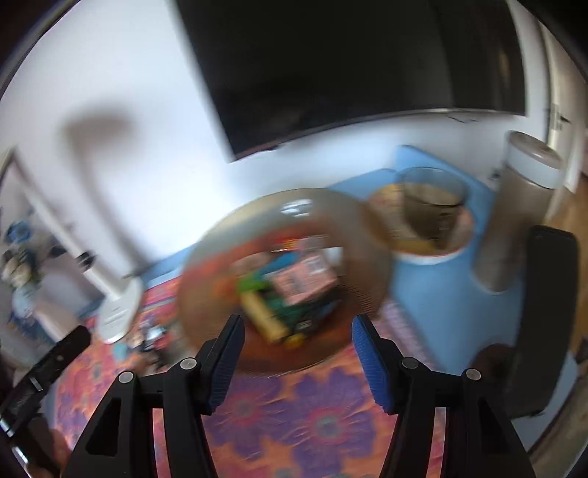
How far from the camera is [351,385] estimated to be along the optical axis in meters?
0.201

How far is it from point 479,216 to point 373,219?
197 millimetres

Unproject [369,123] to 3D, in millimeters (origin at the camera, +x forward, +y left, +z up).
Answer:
(394, -153, 287)

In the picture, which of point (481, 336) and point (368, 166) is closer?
point (481, 336)

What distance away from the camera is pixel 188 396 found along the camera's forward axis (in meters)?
0.054

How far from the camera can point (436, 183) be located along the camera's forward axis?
0.276 metres

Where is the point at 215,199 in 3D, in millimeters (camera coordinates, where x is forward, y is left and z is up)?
(419, 160, 120)

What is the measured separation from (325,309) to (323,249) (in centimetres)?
7.5

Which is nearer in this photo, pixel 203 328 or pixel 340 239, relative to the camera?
pixel 203 328

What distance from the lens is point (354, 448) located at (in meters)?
0.155

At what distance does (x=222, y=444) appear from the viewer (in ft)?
0.592

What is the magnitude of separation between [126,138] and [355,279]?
1.461 ft

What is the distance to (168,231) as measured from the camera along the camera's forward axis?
0.425m

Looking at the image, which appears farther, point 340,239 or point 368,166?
point 368,166

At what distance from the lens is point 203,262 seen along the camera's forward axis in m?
0.314

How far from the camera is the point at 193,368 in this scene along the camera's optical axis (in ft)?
0.219

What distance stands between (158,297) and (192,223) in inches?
6.54

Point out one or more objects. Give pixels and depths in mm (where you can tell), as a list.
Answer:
- white fan stand (119, 313): 349 mm
- black TV (349, 66)
- plate (419, 248): 286 mm
- tall grey canister (522, 213)
- brown translucent bowl (206, 265): 317 mm
- pink box (305, 283): 260 mm
